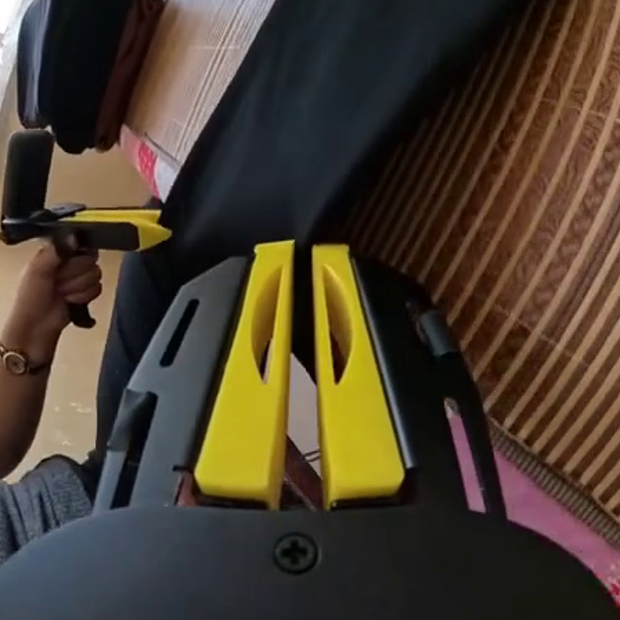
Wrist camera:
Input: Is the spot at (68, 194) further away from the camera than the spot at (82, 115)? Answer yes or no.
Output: yes
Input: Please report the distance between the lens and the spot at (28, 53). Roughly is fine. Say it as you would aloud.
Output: sixty centimetres
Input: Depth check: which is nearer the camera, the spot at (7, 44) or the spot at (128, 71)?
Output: the spot at (128, 71)
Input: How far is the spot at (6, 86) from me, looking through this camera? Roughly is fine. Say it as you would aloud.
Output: one hundred fourteen centimetres
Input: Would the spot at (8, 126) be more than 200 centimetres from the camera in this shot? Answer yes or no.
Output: no
